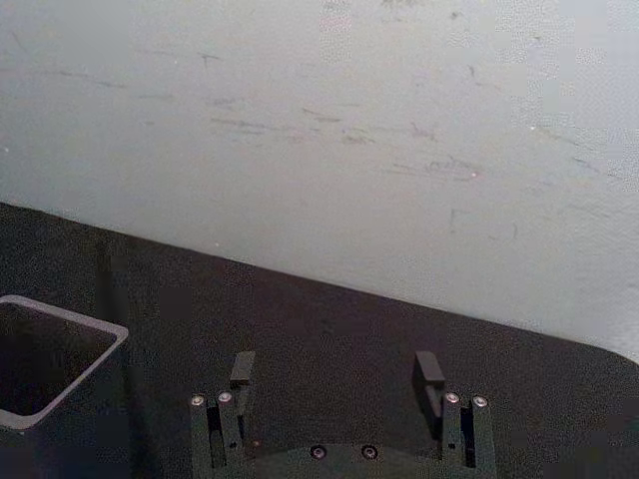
Depth reading at pixel (429, 166)? Use meters.
0.382 metres
Depth reading at pixel (246, 155)? Use meters.
0.419 metres
Depth reading at pixel (380, 189)? Use meters.
0.402 metres
Depth reading at pixel (532, 421)? Use meters.
0.315 metres
Depth reading at pixel (59, 110)? Use meters.
0.448 metres
Depth reading at pixel (260, 234)? Use meters.
0.456 metres
What's the camera's distance to pixel (519, 265)? Use meters.
0.403 metres
Between pixel (59, 110) and pixel (260, 234), how far is it? Use meters.
0.271 metres
